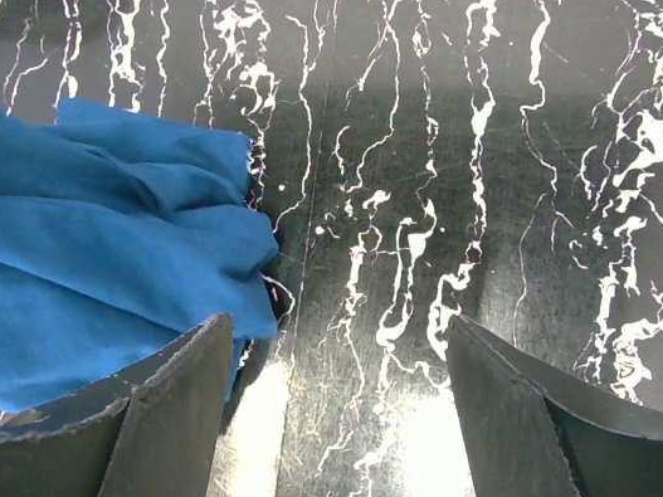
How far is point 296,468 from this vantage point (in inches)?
15.80

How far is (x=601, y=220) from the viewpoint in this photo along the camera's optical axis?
0.362 meters

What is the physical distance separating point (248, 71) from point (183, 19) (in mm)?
81

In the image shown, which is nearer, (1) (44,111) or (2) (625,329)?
(2) (625,329)

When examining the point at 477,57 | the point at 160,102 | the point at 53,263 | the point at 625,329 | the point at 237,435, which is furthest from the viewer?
the point at 160,102

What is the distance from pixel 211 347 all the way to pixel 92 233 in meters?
0.196

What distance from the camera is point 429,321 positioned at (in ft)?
1.262

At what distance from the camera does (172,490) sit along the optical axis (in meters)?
0.098

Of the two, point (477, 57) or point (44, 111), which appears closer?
point (477, 57)

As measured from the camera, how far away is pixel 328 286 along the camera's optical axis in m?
0.403

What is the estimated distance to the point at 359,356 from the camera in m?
0.395

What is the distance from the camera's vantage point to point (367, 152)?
1.318 feet

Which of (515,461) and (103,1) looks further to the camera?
(103,1)

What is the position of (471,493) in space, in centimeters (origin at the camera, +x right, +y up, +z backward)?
(10.8, -19.0, -37.2)

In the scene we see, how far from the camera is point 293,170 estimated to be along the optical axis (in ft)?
1.359

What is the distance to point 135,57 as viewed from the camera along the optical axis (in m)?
0.451

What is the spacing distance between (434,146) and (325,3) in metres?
0.154

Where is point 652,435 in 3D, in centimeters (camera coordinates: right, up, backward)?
(3.9, -2.3, -5.8)

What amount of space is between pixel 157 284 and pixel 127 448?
0.253 meters

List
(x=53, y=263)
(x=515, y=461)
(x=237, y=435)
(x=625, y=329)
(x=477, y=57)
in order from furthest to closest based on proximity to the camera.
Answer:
(x=237, y=435) → (x=477, y=57) → (x=625, y=329) → (x=53, y=263) → (x=515, y=461)

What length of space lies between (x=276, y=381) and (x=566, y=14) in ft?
1.211

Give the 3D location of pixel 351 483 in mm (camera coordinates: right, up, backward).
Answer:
(16, -190, -391)

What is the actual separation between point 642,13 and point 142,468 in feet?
1.441
